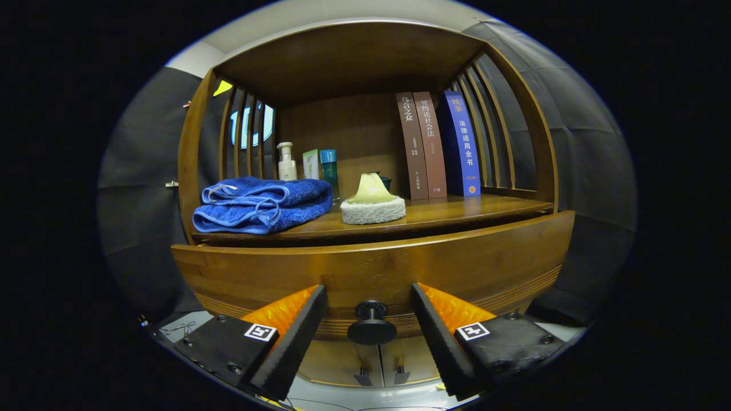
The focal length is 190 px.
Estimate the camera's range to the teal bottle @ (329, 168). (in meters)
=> 0.408
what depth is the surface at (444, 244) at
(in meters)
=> 0.135
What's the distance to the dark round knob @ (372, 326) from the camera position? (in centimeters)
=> 10.2
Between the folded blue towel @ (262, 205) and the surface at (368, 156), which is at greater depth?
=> surface at (368, 156)
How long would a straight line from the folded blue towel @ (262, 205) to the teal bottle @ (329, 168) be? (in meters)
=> 0.244
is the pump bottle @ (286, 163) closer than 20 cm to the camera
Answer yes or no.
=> No
